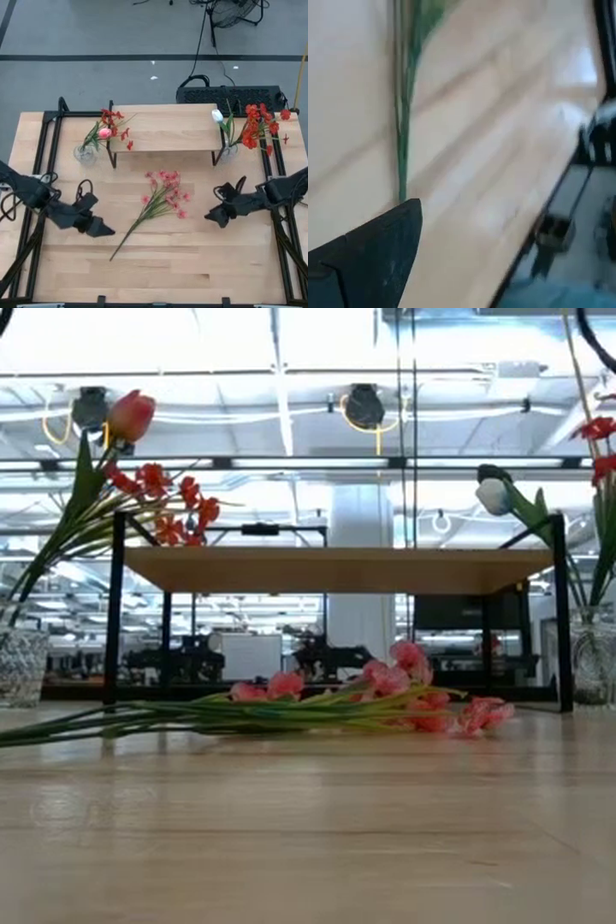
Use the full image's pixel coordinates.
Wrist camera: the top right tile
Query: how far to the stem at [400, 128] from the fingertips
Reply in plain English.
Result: Distance from the fingertips to the stem at [400, 128]: 0.140 m.
